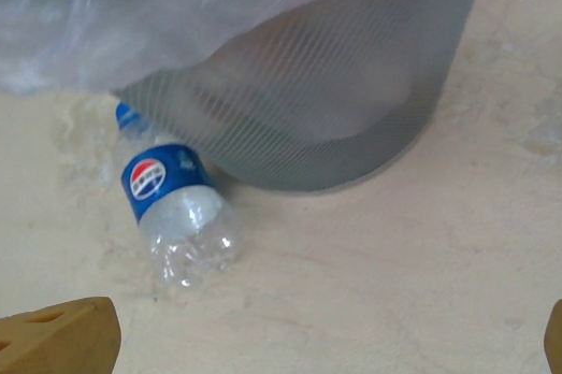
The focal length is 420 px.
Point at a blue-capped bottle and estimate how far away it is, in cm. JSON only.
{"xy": [184, 217], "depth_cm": 26.0}
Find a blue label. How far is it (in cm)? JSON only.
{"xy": [162, 169], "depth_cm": 27.4}
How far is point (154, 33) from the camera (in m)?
0.102
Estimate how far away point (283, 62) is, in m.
0.146
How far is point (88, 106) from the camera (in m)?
0.372
